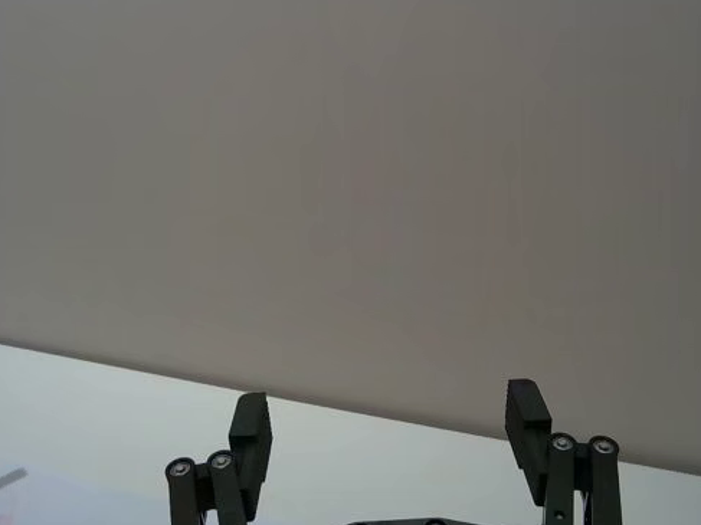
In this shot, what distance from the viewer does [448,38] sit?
1.068 feet

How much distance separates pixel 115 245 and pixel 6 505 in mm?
201

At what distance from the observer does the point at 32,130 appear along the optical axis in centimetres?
45.6

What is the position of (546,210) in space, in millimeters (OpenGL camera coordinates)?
(121, 32, -345)

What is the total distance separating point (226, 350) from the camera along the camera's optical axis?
0.478 metres

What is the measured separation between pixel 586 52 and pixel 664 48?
1.54 inches

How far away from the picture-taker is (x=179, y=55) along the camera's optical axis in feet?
1.268

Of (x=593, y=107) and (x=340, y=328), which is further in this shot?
(x=340, y=328)

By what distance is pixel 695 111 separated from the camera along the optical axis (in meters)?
0.298

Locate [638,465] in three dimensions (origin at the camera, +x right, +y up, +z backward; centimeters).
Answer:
(20.0, -14.1, -38.5)

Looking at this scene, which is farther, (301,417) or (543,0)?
(301,417)

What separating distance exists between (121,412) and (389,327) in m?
0.221

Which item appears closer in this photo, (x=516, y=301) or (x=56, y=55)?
(x=516, y=301)

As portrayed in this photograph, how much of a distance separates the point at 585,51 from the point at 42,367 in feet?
1.595

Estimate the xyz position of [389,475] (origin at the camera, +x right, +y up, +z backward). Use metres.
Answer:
(0.027, -0.146, -0.388)

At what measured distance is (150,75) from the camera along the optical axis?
400 mm

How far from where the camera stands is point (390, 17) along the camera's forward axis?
33.2 cm

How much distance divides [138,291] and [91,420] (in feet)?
0.357

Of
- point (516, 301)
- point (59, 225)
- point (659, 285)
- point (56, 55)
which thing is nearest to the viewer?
point (659, 285)

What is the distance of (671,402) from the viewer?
1.203 ft

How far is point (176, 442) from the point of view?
419 millimetres

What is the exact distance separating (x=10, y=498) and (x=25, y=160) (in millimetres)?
260

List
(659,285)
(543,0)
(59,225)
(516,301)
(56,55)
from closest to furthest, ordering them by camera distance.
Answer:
1. (543,0)
2. (659,285)
3. (516,301)
4. (56,55)
5. (59,225)
